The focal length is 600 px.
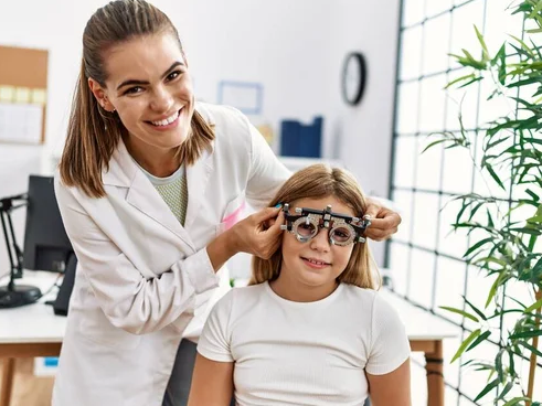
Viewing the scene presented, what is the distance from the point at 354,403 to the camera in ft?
4.63

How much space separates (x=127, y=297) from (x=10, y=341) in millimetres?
641

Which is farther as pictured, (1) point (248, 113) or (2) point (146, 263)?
(1) point (248, 113)

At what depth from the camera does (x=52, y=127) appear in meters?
3.85

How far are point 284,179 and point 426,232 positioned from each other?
68.8 inches

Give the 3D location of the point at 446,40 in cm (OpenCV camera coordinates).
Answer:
(88, -82, 299)

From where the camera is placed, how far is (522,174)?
1382mm

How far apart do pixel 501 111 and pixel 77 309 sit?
1.89m

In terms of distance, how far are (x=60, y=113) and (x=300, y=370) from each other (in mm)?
3022

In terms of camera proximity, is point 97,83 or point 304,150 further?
point 304,150

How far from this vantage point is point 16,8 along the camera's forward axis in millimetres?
3738

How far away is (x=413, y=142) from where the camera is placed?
130 inches

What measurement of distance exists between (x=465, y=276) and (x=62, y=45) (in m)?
2.82

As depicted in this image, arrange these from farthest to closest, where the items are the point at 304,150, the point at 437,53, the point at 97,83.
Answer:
the point at 304,150 → the point at 437,53 → the point at 97,83

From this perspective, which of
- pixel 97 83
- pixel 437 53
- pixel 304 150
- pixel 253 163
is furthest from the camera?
pixel 304 150

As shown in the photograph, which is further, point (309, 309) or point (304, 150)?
point (304, 150)

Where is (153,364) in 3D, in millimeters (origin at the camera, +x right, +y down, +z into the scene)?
(-296, 409, 1511)

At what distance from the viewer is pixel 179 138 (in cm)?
128

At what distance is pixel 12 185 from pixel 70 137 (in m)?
2.71

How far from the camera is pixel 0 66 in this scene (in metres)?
3.72

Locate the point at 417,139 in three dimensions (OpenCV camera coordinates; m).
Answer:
(0.80, -0.35, 3.24)

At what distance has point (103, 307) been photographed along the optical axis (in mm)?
1389

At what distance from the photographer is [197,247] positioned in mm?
1486
